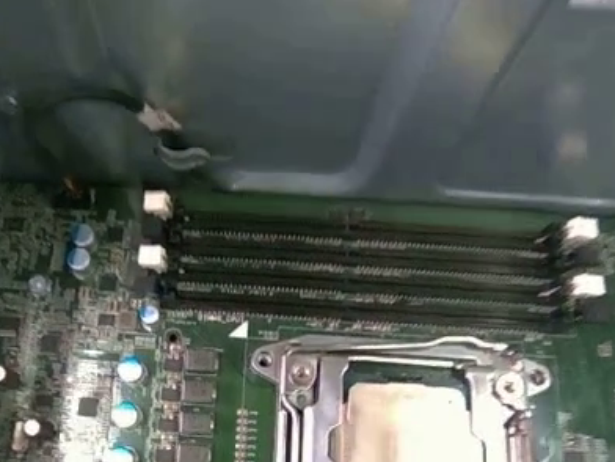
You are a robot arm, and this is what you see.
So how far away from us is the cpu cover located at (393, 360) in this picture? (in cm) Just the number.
21.4
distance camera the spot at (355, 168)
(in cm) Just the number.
22.8
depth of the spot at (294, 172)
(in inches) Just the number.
9.1
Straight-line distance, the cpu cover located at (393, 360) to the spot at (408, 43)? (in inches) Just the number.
4.1
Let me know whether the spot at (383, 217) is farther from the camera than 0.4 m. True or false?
false
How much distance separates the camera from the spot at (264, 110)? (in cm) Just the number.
19.5
